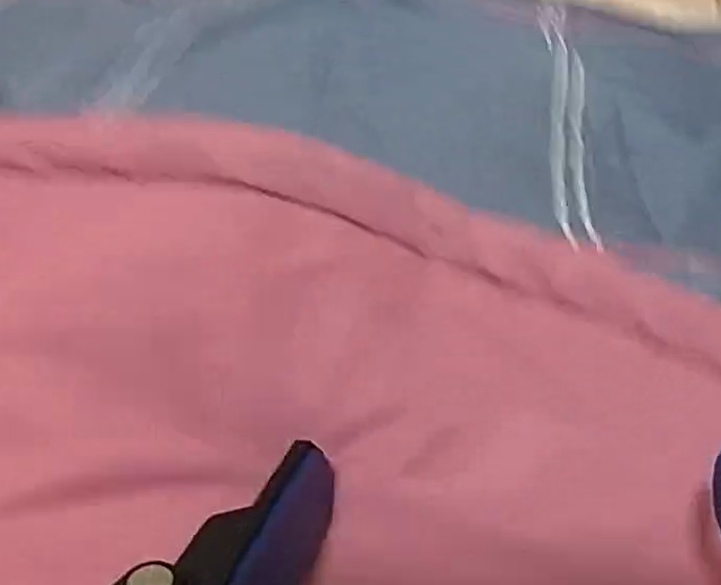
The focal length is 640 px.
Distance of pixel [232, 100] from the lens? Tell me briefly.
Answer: About 42.0 cm from the camera.
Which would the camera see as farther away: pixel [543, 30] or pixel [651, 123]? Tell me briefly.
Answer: Looks like pixel [543, 30].
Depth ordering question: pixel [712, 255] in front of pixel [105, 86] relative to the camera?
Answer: yes
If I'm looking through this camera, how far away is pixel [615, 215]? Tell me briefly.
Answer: 34.8 cm or so.
